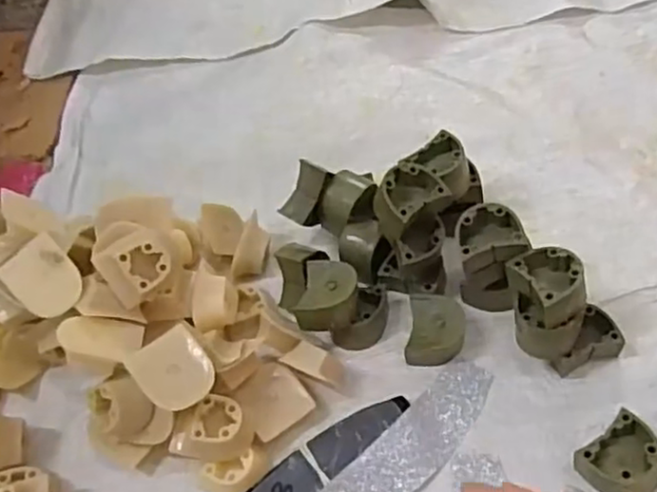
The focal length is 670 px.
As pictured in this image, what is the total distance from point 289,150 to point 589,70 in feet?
0.951

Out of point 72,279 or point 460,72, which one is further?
point 460,72

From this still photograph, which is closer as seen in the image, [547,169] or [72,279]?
[72,279]

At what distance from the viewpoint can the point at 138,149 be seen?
667 mm

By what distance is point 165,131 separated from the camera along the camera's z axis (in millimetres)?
671

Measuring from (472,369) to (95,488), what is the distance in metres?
0.265

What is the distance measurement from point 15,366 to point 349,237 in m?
0.260

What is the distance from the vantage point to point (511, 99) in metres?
0.616

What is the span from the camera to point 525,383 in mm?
446

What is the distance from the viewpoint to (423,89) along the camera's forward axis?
636 mm

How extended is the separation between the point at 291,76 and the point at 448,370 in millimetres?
331

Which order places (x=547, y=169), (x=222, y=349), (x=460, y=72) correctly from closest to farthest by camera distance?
(x=222, y=349), (x=547, y=169), (x=460, y=72)

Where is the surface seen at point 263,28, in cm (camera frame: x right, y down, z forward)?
(-6.5, -22.8, 72.9)

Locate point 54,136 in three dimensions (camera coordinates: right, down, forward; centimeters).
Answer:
(-26.5, -10.6, 69.7)

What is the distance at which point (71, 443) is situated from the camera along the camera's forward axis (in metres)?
0.483

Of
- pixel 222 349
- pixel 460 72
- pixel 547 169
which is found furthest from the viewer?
pixel 460 72

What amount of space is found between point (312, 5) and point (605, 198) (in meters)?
0.381

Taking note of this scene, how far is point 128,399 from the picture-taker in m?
0.435

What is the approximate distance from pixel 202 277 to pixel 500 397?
0.720 feet

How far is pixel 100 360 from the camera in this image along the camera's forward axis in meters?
0.441

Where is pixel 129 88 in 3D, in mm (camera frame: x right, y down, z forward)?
(-198, -159, 715)

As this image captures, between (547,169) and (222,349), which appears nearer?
(222,349)

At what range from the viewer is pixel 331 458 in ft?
1.405
